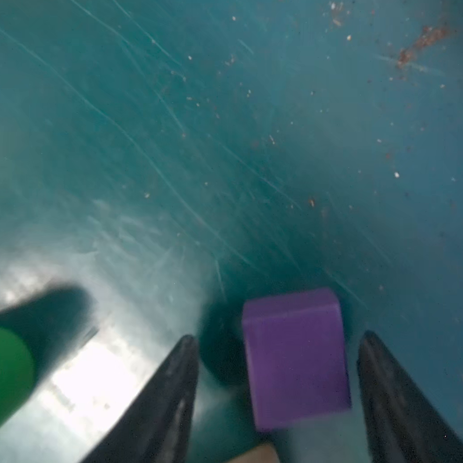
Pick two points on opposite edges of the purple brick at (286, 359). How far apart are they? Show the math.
Real size ≈ 2.8 cm
Edge pixels: (247, 365), (344, 352)
Size in pixels = √((344 - 247)² + (365 - 352)²) = 98 px
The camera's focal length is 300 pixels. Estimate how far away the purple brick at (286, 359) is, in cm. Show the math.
Depth = focal length · real size / size in pixels = 300 · 2.8 / 98 = 8.6 cm
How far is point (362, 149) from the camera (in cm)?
10.3
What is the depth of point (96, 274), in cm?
9.8
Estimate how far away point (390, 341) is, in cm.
10.3
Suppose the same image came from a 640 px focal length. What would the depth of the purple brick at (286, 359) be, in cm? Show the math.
Depth = focal length · real size / size in pixels = 640 · 2.8 / 98 = 18.3 cm
